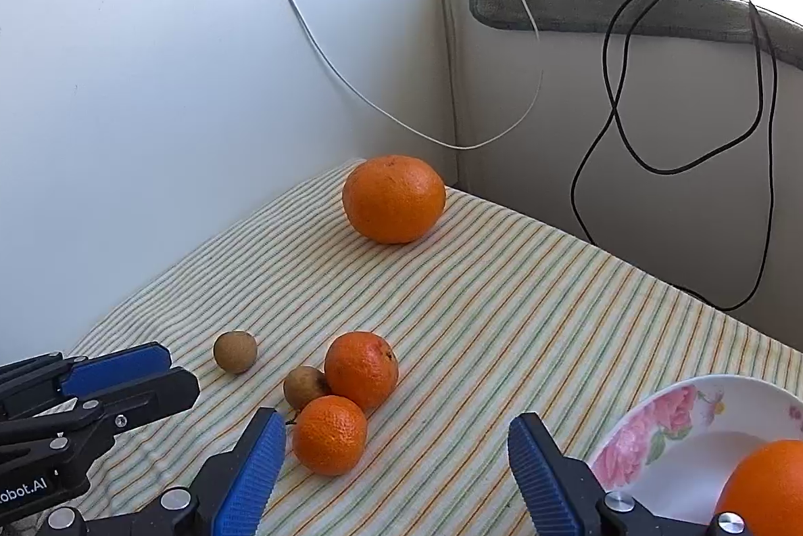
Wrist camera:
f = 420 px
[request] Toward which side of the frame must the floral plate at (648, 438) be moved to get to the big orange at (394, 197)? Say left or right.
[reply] Left.
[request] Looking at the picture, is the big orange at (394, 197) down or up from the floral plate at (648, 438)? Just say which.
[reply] Up.
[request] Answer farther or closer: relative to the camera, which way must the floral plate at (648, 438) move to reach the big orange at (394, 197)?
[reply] Farther.
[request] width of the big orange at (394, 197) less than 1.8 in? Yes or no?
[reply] No.
